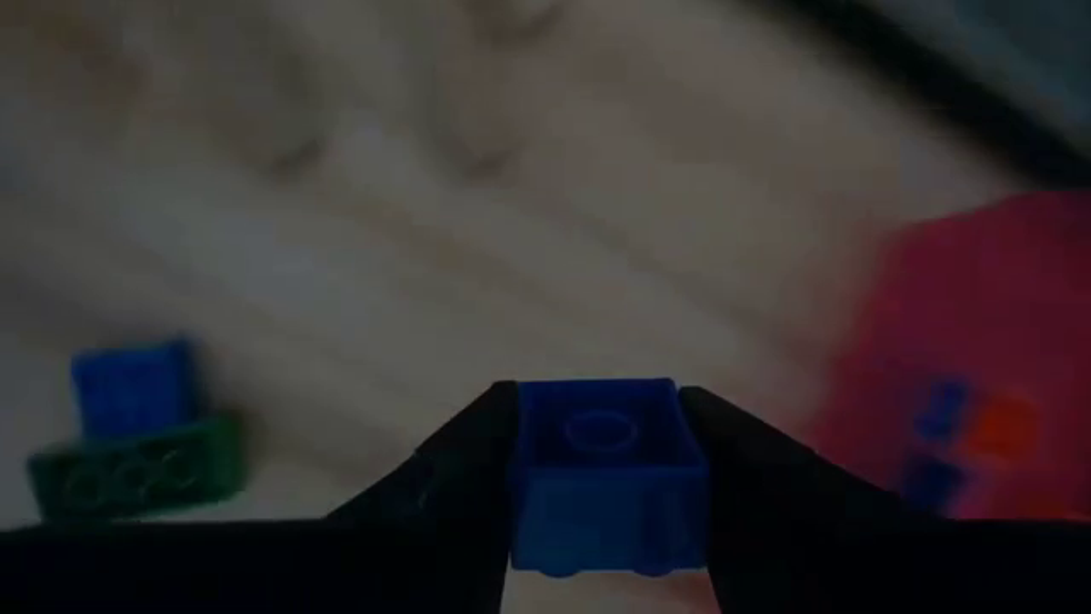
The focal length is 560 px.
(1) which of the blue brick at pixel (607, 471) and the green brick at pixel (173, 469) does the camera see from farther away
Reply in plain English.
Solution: The more distant is the green brick.
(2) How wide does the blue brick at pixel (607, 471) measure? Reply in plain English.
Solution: 0.029 meters
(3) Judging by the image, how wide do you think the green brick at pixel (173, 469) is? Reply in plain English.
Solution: Around 0.028 meters across.
